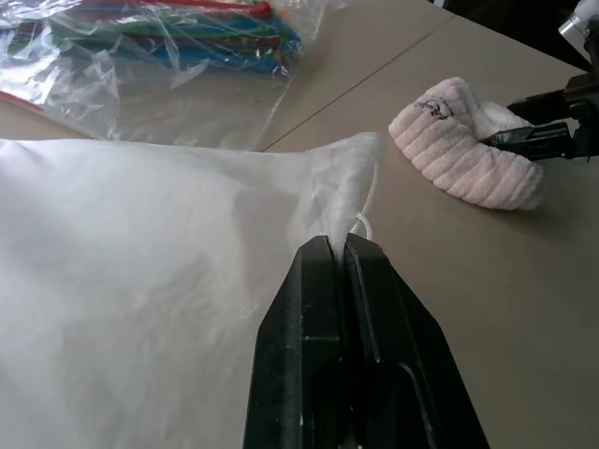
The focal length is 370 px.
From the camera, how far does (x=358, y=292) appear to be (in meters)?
0.068

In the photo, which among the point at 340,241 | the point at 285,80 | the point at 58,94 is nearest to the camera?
the point at 340,241

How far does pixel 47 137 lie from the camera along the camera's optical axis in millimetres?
250

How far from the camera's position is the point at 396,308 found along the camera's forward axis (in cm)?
6.4

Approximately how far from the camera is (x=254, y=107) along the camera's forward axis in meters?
0.316

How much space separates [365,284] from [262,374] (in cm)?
2.4

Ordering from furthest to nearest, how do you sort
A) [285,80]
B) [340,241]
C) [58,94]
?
[285,80] → [58,94] → [340,241]

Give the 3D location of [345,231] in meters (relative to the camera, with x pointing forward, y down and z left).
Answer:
(0.090, 0.001, -0.011)

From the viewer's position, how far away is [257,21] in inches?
13.29

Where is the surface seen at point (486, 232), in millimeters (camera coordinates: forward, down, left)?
(278, 4, -141)

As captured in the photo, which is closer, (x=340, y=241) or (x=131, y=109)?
(x=340, y=241)

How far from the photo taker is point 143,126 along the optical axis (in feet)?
0.895

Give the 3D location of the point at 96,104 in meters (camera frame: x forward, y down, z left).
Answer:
(0.270, -0.091, 0.150)

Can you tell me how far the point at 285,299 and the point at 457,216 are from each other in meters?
0.249

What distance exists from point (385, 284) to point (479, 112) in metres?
0.293

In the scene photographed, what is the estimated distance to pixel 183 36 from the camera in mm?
308

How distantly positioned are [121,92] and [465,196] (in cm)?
27.8

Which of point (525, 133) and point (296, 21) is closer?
point (525, 133)

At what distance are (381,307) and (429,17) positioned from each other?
1.837ft

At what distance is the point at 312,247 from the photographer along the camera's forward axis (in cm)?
8.3

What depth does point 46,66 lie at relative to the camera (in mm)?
266

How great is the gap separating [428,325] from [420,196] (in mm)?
242

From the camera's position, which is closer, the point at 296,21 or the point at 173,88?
the point at 173,88
